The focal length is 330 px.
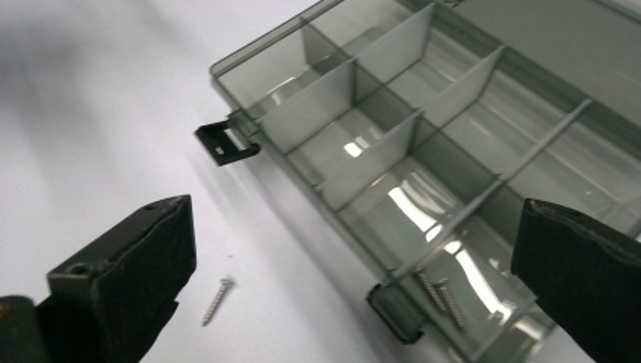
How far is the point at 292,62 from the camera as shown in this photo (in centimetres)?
21.5

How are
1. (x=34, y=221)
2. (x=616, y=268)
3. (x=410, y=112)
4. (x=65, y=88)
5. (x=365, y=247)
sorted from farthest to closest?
(x=65, y=88)
(x=34, y=221)
(x=410, y=112)
(x=365, y=247)
(x=616, y=268)

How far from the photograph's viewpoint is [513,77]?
18.1 centimetres

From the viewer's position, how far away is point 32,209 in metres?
0.204

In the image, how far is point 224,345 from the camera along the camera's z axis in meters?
0.159

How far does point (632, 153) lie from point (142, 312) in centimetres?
20.7

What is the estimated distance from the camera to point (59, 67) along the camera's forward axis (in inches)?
10.11

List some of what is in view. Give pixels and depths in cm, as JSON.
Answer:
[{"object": "screw", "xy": [215, 300], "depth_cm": 16.7}]

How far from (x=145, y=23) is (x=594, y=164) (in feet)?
1.084

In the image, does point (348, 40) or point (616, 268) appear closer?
point (616, 268)

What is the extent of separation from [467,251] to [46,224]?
0.243m

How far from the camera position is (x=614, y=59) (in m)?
0.208

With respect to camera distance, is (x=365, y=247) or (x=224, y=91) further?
(x=224, y=91)

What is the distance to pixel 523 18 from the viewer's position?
0.231 meters

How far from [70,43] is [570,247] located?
351 mm

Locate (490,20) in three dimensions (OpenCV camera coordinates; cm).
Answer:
(12.1, -11.4, 23.2)

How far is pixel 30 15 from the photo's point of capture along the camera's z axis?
28.9cm

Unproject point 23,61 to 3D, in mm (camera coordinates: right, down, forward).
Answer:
(-240, -97, 264)
